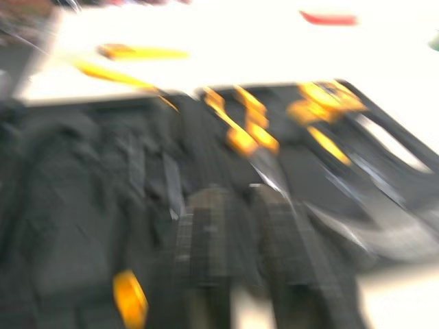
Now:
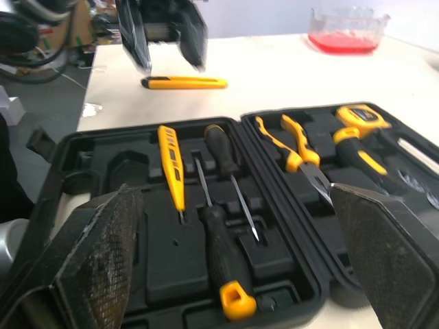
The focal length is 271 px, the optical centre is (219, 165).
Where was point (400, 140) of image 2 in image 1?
[370, 122]
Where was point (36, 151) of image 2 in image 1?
out of view
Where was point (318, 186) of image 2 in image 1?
[262, 170]
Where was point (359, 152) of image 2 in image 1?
[319, 135]
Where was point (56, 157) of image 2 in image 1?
out of view
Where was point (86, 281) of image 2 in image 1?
on the gripper
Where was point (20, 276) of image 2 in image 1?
out of view
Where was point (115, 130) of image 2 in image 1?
[49, 101]
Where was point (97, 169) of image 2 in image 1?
[18, 145]
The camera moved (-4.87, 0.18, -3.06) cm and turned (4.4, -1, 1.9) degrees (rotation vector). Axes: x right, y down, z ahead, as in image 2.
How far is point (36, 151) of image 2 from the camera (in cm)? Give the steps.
In image 1: out of view, so can't triangulate
Depth by eye ≈ 24.7 cm
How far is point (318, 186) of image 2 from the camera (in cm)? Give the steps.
In image 1: (262, 170)
Lens distortion: small
Corrected for the turn = (262, 170) rotated by (-4.4, 1, -1.9) degrees = (268, 189)
Shift in x = 268 - 318 = -50 px
Pixels from centre = 268 - 219 = 49 px
Depth = (focal length × move right - pixels from centre × move ahead) / shift = (271 × (-4.87) - 49 × (-3.06)) / (-50) = (-1319.77 - (-149.94)) / (-50) = -1169.83 / (-50) = 23.4 cm
